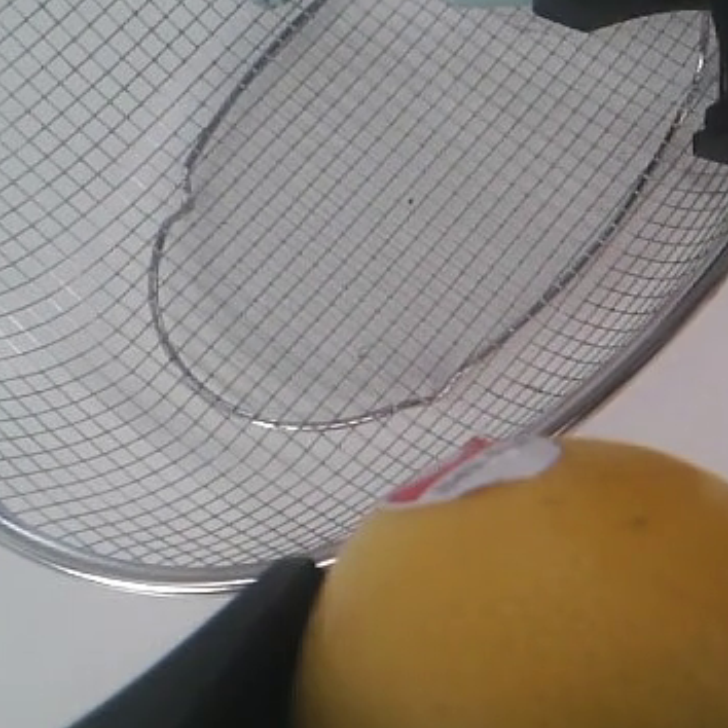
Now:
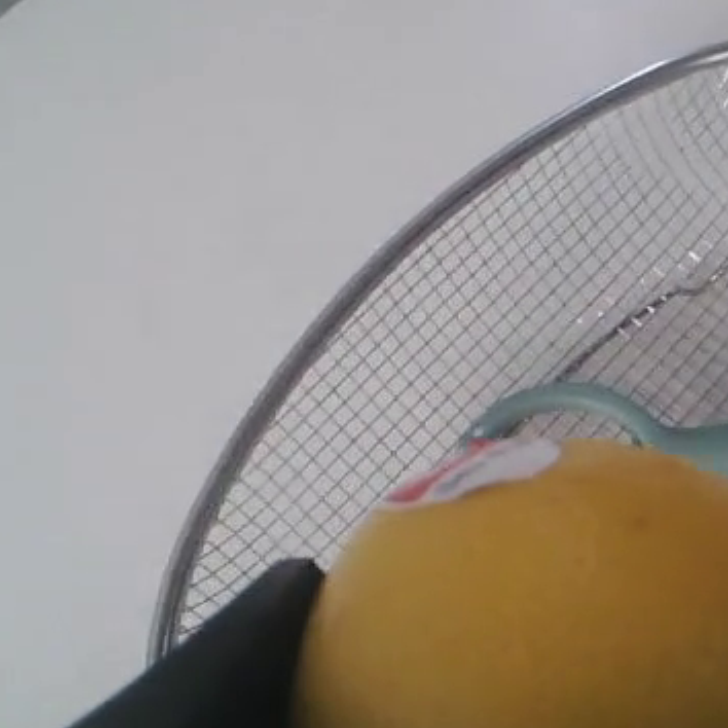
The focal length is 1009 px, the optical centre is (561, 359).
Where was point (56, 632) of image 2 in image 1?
out of view
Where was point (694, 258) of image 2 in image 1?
out of view
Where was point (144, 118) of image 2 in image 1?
out of view
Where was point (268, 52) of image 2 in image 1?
out of view
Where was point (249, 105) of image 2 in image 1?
out of view
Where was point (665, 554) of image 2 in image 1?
moved
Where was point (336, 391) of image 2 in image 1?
[49, 15]
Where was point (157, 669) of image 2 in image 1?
on the gripper
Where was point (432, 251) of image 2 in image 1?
out of view
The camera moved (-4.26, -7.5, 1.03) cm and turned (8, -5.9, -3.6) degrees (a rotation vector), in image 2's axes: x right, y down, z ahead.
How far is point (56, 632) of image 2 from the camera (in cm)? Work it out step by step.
Match in image 1: out of view, so can't triangulate
Estimated depth ≈ 34.1 cm
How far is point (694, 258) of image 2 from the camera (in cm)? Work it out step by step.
Match in image 1: out of view, so can't triangulate
Estimated depth ≈ 35.3 cm
